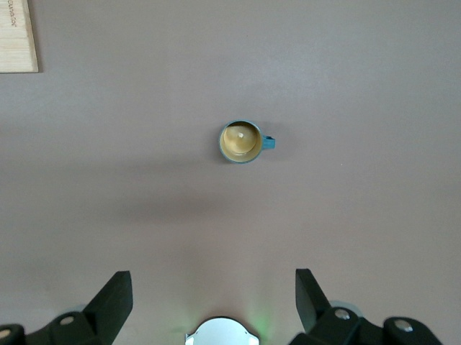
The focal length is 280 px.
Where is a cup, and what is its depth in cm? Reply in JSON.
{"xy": [240, 141], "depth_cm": 59.5}
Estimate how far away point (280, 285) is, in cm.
68.4
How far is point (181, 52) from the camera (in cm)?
57.1
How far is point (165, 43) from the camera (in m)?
0.57
